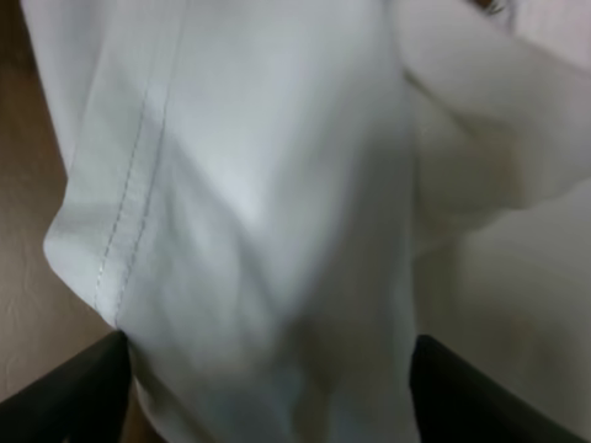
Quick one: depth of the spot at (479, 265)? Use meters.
It's about 0.146 meters away.

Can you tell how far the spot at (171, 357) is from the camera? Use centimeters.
It's roughly 11.1 centimeters from the lens.

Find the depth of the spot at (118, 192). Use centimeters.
10.9 centimeters.

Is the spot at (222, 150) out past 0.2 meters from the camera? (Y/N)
N.

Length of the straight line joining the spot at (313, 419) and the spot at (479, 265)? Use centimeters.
approx 7.9 centimeters

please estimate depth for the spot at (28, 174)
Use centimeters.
I'd estimate 10.3 centimeters.

